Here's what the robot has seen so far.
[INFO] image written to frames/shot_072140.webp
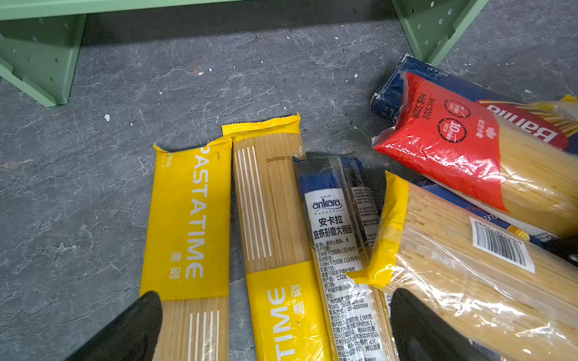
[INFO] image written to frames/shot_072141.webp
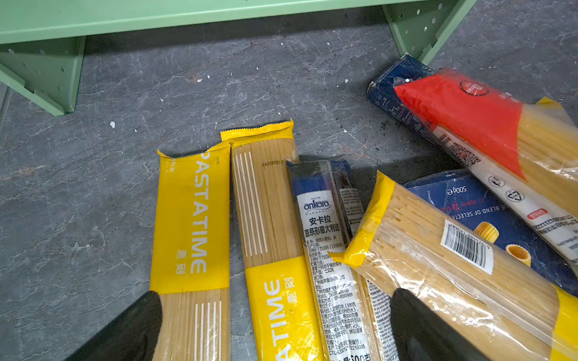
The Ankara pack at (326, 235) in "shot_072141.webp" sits 23.5 centimeters from the camera.
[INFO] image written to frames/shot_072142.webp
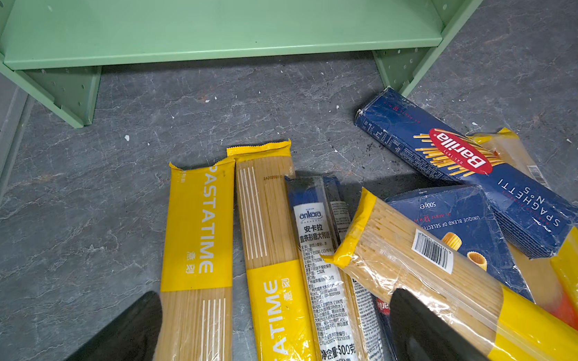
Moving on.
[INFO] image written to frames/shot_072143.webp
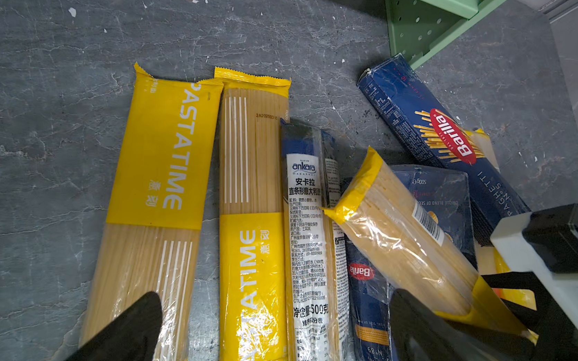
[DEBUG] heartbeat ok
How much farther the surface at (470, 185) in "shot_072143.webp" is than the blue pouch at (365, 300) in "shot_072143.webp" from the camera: 5.3 centimeters.
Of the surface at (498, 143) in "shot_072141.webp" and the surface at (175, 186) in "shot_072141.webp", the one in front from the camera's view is the surface at (498, 143) in "shot_072141.webp".
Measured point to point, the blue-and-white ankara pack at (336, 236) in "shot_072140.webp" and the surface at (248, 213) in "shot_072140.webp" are 8.7 centimeters apart.
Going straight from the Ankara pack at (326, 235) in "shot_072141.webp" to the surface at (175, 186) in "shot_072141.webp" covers 17.4 centimeters.
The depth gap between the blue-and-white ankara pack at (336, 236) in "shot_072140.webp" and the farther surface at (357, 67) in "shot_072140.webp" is 11.8 centimeters.
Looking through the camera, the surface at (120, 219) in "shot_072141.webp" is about 26.9 centimeters away.
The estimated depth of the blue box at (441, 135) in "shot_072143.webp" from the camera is 31.5 centimeters.
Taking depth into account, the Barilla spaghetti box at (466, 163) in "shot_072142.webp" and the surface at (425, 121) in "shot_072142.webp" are 7.3 centimeters apart.
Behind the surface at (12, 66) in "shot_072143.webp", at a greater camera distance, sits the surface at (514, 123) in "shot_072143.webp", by 27.1 centimeters.
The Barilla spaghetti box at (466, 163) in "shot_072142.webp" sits 31.1 centimeters from the camera.
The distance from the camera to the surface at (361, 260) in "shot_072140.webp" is 20.8 centimeters.
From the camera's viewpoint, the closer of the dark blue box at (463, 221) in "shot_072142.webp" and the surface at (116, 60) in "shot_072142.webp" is the surface at (116, 60) in "shot_072142.webp".
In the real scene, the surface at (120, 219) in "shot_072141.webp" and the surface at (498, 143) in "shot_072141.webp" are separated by 39.2 centimeters, point to point.
